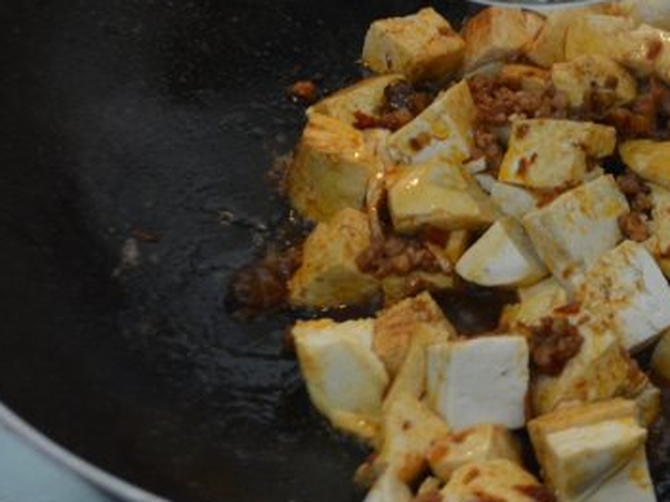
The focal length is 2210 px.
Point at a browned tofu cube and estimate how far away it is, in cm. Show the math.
Pixel: (552, 151)
Opposite edges: (499, 167), (613, 138)
Size in pixels = sqrt((613 - 499)**2 + (167 - 138)**2) = 118 px
Actual size ~ 2.9 cm
Distance from the camera = focal length * actual size / size in pixels = 2210 * 2.9 / 118 = 54.3 cm
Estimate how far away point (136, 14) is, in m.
0.569
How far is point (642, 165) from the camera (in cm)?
55.5
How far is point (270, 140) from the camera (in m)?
0.577
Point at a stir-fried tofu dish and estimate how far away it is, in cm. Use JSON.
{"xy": [636, 224], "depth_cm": 53.9}
